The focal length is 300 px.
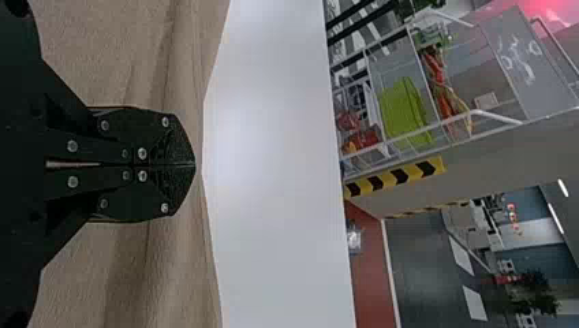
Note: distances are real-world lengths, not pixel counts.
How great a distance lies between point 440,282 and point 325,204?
181.52 inches

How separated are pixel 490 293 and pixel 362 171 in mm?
8992

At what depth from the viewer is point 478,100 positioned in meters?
2.00

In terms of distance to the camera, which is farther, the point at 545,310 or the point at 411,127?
the point at 545,310

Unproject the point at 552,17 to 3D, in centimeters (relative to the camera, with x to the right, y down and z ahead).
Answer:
(181.2, -102.2, 206.8)

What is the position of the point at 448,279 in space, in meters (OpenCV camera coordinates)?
(2.494, 1.882, 4.746)

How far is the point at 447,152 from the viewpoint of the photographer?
1.99 metres

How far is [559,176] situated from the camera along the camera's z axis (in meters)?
2.14

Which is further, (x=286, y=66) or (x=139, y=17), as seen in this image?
(x=286, y=66)

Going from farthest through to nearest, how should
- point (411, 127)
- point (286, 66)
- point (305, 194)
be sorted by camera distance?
point (411, 127), point (286, 66), point (305, 194)

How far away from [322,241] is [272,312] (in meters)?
0.15

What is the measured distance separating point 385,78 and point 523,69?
707mm

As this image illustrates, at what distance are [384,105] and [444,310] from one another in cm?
366.9

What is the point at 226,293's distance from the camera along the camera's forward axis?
288 millimetres

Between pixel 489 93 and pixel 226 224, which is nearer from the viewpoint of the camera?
pixel 226 224

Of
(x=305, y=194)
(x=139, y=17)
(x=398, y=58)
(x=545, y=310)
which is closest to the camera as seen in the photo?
(x=139, y=17)

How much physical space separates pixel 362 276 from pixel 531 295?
1323.1 centimetres

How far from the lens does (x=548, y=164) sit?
78.13 inches

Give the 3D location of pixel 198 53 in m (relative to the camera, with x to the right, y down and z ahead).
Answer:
(-0.108, -0.123, 0.334)

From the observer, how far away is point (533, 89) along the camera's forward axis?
142.8cm

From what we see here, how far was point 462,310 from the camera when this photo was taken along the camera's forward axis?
4.88m

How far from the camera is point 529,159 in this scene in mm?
1928

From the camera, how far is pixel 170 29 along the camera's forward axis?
1.055 ft
